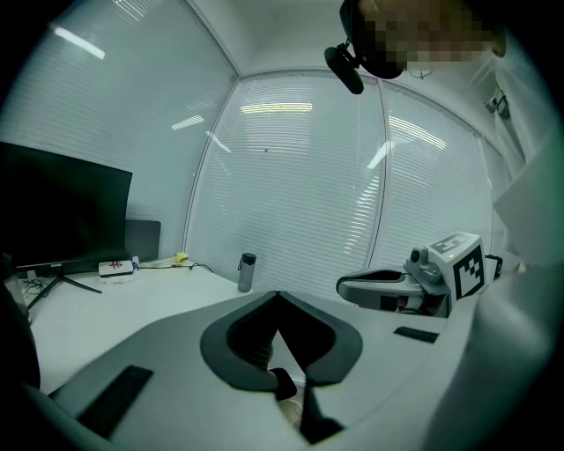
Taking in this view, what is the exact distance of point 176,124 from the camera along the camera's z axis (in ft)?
1.806

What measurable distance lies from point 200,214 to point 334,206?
34.23 inches

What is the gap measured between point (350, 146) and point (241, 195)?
0.694m

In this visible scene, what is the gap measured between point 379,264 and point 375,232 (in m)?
0.171

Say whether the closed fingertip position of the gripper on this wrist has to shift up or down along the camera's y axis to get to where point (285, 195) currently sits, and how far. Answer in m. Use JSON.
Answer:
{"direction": "up", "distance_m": 0.224}

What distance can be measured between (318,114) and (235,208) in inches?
31.40

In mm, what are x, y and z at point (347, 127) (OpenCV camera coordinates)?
(400, -594, 632)

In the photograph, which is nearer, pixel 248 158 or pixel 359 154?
pixel 359 154

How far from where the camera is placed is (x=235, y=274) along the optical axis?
78.3 cm

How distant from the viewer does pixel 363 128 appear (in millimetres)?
610

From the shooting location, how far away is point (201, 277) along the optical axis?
2.141 feet

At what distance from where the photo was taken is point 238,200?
0.786 m

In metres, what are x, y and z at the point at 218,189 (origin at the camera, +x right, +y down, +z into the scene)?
(-0.408, -0.247, 0.823)

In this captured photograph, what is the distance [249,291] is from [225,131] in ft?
3.607

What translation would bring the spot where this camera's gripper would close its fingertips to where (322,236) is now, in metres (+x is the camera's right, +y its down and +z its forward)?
(0.208, -0.003, 0.562)

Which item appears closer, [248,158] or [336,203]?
[336,203]

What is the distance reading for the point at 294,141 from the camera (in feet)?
2.312

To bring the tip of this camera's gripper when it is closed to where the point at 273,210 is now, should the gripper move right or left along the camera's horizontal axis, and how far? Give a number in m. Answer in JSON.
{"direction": "left", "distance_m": 0.046}

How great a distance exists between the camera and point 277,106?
0.736m

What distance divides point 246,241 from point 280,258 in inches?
8.91

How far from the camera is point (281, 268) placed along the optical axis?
2.355 feet

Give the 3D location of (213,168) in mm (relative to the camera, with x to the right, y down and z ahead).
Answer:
(-470, -412, 838)

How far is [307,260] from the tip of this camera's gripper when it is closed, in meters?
0.605

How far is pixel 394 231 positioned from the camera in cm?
57.8

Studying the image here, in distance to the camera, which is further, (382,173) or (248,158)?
(248,158)
